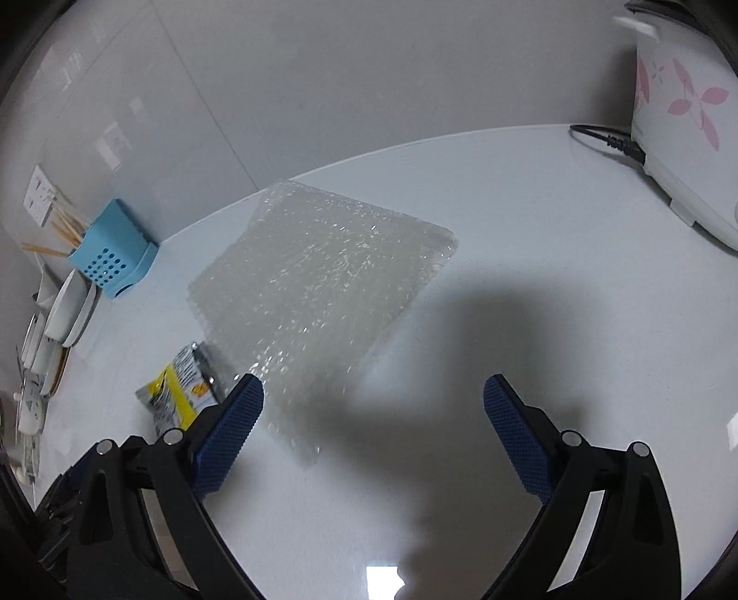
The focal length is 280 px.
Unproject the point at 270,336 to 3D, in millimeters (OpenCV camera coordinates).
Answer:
(-78, 26, 200)

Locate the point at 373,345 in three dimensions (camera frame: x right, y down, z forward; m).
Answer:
(-0.002, 0.027, 0.172)

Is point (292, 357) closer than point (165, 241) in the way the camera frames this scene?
Yes

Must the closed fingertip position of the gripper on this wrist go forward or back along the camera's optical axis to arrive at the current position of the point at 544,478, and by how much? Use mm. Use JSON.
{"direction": "back", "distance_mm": 73}

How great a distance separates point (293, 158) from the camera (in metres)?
0.310

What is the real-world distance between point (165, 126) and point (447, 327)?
396 millimetres

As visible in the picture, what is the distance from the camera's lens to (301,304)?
8.16 inches

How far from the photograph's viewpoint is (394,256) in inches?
8.14

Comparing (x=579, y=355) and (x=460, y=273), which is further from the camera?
(x=460, y=273)

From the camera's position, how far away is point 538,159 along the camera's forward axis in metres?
0.233

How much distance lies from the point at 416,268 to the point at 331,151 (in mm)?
211

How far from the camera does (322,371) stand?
0.172m

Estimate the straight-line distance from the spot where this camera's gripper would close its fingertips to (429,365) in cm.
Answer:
3.9

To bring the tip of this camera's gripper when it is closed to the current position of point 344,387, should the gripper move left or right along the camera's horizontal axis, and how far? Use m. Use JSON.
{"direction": "left", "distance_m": 0.020}

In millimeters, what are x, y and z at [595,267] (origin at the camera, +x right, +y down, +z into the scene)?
(153, -23, 155)

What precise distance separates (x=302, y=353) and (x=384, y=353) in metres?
0.056

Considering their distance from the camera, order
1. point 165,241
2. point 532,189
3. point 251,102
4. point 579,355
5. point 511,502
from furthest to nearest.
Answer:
point 165,241, point 251,102, point 532,189, point 579,355, point 511,502

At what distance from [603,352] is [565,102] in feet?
1.063

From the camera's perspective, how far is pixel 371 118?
0.277 m

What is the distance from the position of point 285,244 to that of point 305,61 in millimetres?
203

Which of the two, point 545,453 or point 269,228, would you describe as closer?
point 545,453

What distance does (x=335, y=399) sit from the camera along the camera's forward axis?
6.28 inches

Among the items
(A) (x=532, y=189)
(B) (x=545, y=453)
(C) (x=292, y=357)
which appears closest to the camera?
(B) (x=545, y=453)

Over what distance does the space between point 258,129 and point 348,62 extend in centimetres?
13.1

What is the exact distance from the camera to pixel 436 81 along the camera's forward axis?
0.783ft

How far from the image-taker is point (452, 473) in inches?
4.69

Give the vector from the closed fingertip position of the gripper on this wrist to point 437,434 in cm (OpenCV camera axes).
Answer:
(3.1, 3.2, 0.4)
